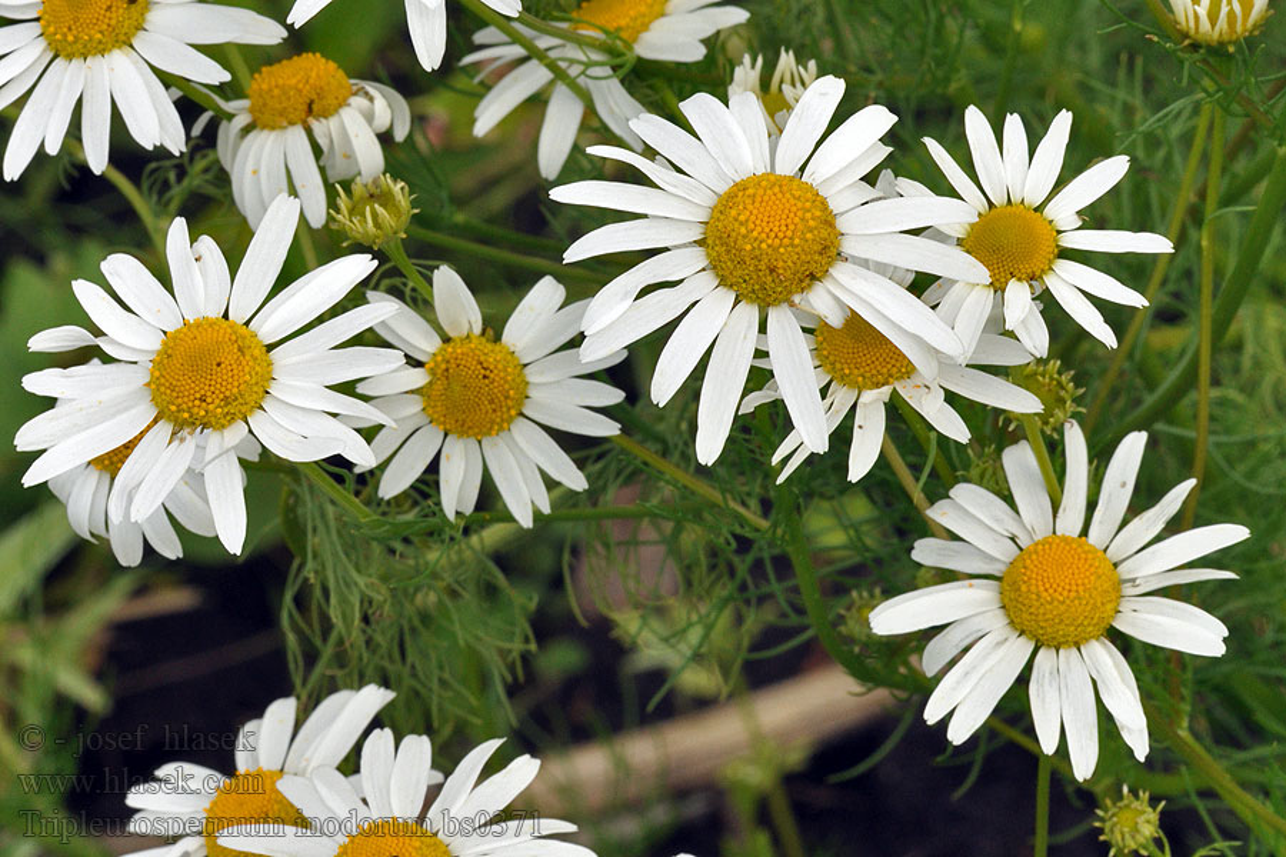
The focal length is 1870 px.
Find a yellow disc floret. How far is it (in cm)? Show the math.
Position in the image: (770, 237)
Edges: (710, 266), (830, 210)
Size in pixels = √((830 - 710)² + (266 - 210)²) = 132 px
True size ≈ 1.3 cm
Distance = focal length · true size / size in pixels = 1870 · 1.3 / 132 = 18.4 cm
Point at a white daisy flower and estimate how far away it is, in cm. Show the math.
Position in the image: (760, 249)
Edges: (567, 262), (970, 210)
Size in pixels = √((970 - 567)² + (262 - 210)²) = 406 px
True size ≈ 4.1 cm
Distance = focal length · true size / size in pixels = 1870 · 4.1 / 406 = 18.9 cm
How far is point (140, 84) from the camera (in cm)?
21.3
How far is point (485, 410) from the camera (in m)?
0.215
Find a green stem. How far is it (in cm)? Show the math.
Position in the image: (1206, 322)
Edges: (1189, 527), (1218, 110)
Size in pixels = √((1218 - 1189)² + (527 - 110)²) = 418 px
True size ≈ 4.7 cm
Distance = focal length · true size / size in pixels = 1870 · 4.7 / 418 = 21.0 cm
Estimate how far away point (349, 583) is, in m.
0.249
